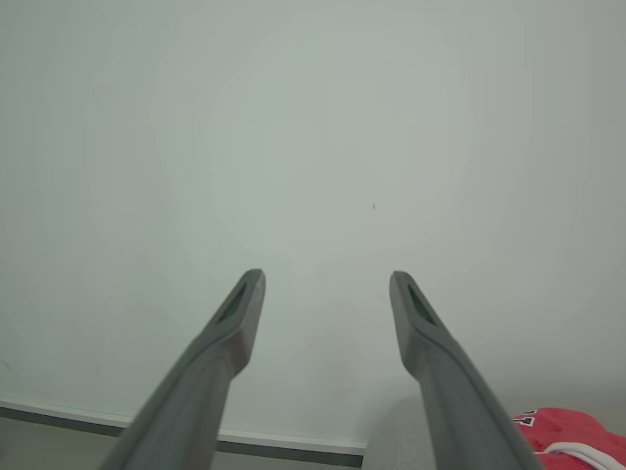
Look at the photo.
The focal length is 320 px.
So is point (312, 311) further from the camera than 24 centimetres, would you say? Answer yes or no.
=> yes
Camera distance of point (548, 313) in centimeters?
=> approximately 49.3 centimetres
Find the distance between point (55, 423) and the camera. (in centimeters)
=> approximately 78.9 centimetres
